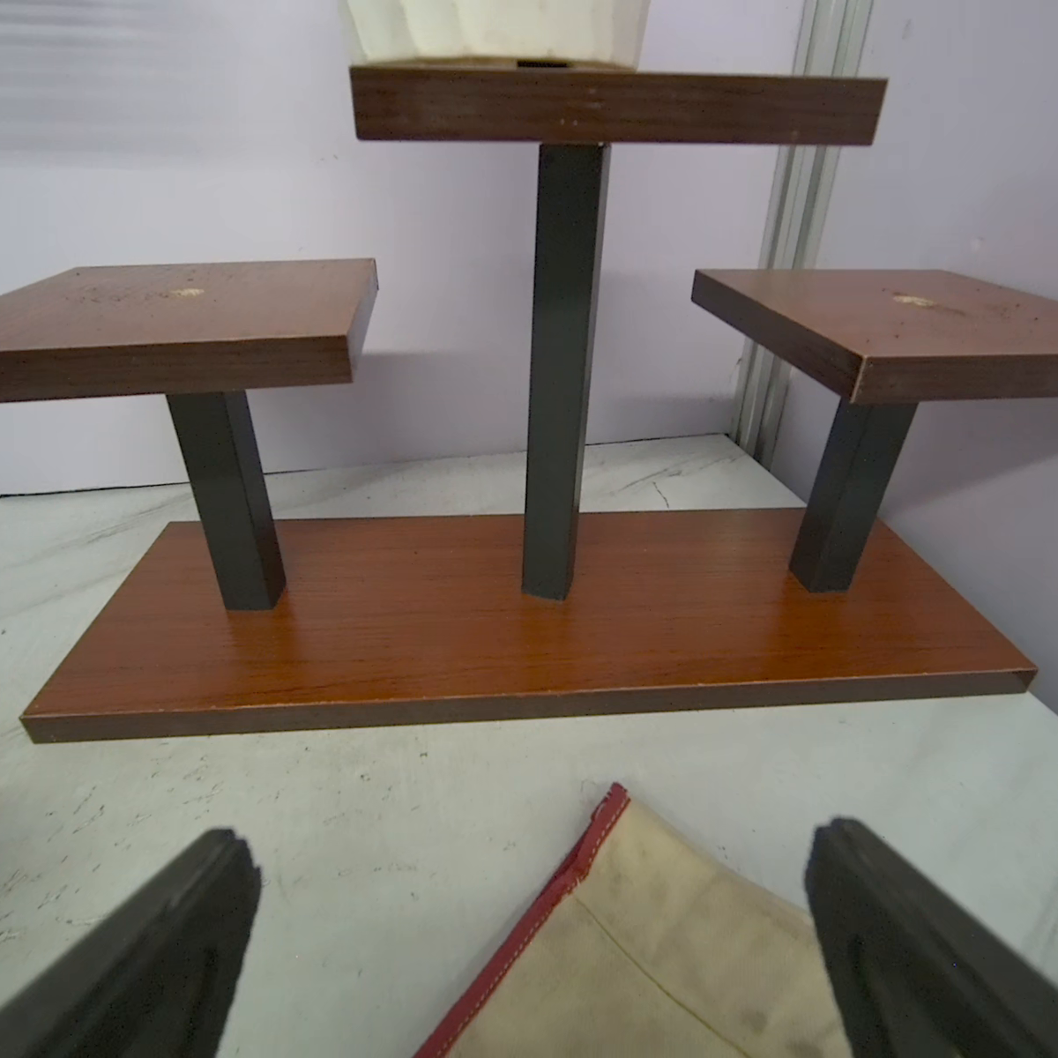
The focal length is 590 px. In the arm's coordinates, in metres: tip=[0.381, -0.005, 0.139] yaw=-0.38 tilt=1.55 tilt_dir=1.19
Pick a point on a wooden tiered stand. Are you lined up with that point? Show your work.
Wooden tiered stand: pixel (514, 631)
Where the gripper would land if it went straight down: below the picture
Error right in the picture ~ -0.007 m
Error up in the picture ~ 0.185 m
Picture right, in the arm's axes = (cos(yaw), sin(yaw)) = (cos(-0.38), sin(-0.38)) = (0.929, -0.371)
Picture up, in the arm's axes = (-sin(yaw), cos(yaw)) = (0.371, 0.929)
Move = error right * picture right + error up * picture up = -0.007 * (0.929, -0.371) + 0.185 * (0.371, 0.929) = (0.062, 0.174) m
Target = tip + move = (0.381, -0.005) + (0.062, 0.174) = (0.443, 0.169) m
Distance to move = sqrt(0.062**2 + 0.174**2) = 0.185 m
Lined up (within 0.02 m)? 0.185 >= 0.02, so no
